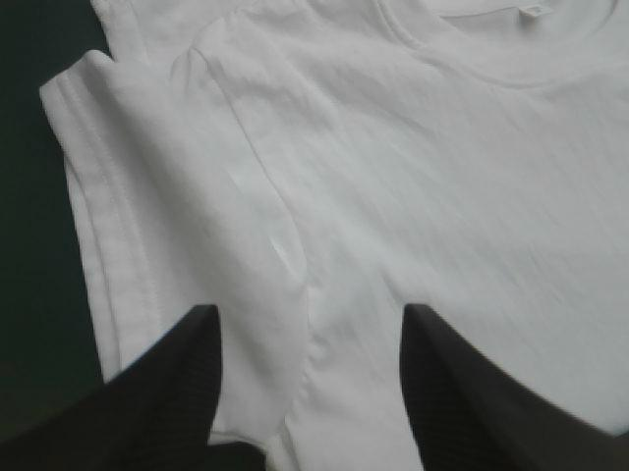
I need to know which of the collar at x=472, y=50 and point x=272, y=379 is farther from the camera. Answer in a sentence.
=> Between the collar at x=472, y=50 and point x=272, y=379, the greater distance from the camera belongs to the collar at x=472, y=50.
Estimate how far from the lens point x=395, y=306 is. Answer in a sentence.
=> From the viewpoint of this photo, point x=395, y=306 is 23.3 centimeters away.
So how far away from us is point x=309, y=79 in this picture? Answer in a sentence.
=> Along the camera's viewing axis, point x=309, y=79 is 26.4 centimeters out.
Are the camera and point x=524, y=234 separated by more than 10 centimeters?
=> Yes
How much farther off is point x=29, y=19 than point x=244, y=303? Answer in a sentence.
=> Seen from the camera, point x=29, y=19 lies further off than point x=244, y=303 by about 4.6 centimeters.
